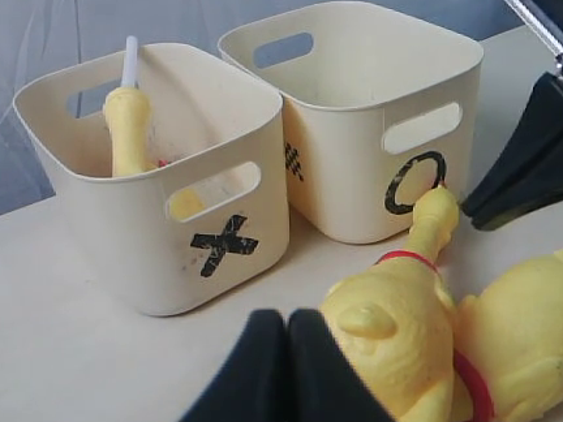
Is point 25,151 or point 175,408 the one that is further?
point 25,151

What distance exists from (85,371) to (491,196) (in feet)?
1.107

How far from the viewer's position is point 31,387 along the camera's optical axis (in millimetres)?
486

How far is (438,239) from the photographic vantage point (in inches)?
19.71

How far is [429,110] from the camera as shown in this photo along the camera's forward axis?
1.656ft

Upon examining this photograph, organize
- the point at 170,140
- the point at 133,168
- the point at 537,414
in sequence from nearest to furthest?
the point at 537,414
the point at 133,168
the point at 170,140

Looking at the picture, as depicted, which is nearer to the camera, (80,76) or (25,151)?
(80,76)

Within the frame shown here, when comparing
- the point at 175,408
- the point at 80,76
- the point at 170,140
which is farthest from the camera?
the point at 170,140

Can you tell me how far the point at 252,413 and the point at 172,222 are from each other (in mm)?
392

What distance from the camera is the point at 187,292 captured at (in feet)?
1.679

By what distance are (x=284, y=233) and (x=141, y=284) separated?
0.427ft

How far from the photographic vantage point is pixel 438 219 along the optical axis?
1.705ft

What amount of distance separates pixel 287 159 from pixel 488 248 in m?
0.189

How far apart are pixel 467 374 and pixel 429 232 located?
0.452ft

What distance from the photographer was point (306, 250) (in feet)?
1.893

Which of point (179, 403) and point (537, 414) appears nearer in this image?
point (537, 414)

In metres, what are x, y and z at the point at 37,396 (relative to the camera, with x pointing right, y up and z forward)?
(-0.178, -0.135, 0.478)

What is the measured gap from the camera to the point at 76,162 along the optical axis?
0.650 meters

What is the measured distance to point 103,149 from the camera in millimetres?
672

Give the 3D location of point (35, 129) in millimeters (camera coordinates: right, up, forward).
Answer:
(-217, 72, 567)

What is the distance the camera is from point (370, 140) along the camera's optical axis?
19.50 inches

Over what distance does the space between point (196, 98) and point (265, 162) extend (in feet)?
0.628

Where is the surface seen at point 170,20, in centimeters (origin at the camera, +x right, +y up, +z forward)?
(-14.3, 24.5, 81.5)
